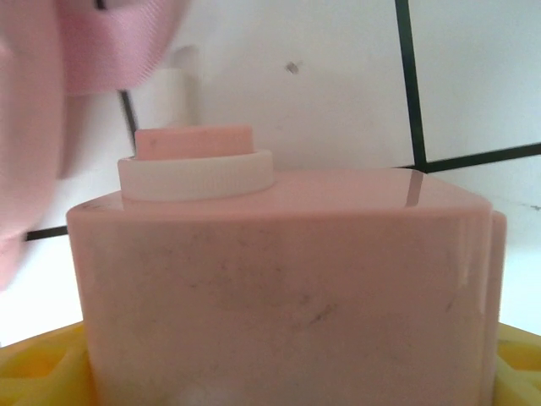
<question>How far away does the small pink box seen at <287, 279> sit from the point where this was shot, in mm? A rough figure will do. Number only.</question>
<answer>56</answer>
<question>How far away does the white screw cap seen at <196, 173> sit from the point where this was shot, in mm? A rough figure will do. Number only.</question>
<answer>66</answer>
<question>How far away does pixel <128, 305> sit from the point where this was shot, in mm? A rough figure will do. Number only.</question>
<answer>59</answer>
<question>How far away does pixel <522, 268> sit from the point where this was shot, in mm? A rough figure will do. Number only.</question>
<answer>116</answer>
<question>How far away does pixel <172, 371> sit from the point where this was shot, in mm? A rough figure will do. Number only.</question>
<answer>60</answer>
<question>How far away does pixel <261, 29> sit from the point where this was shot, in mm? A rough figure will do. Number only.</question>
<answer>111</answer>
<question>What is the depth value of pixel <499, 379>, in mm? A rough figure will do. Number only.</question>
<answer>57</answer>
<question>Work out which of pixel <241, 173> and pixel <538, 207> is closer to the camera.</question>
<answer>pixel <241, 173></answer>
